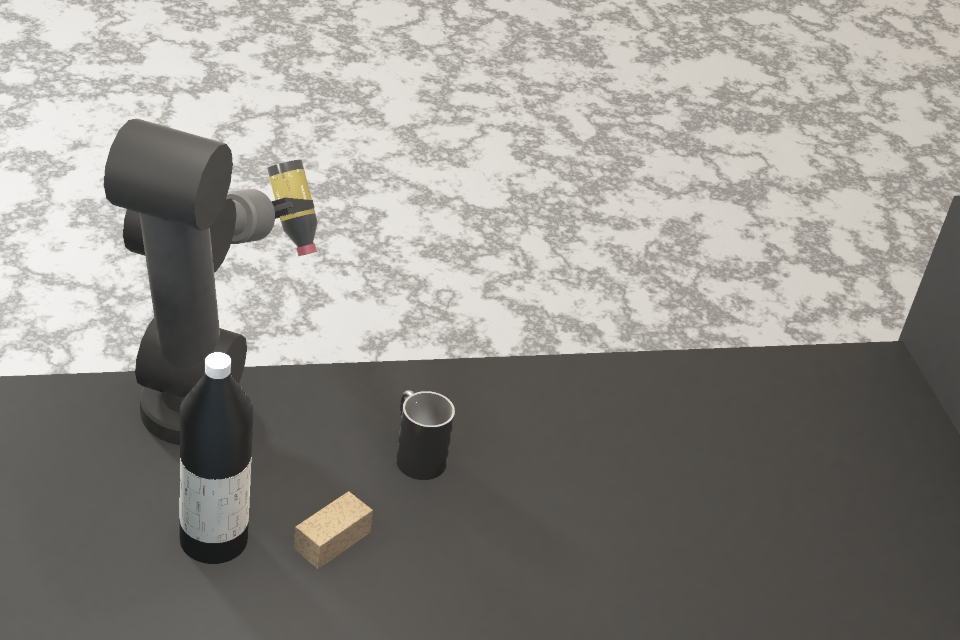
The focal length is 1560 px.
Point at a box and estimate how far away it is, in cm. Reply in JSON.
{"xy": [333, 529], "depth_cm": 202.4}
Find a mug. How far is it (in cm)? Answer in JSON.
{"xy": [424, 434], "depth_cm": 212.0}
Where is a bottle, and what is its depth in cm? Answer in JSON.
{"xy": [296, 188], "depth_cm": 240.6}
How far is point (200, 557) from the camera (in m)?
2.01
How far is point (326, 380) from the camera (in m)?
2.31
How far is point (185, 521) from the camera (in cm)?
198.3
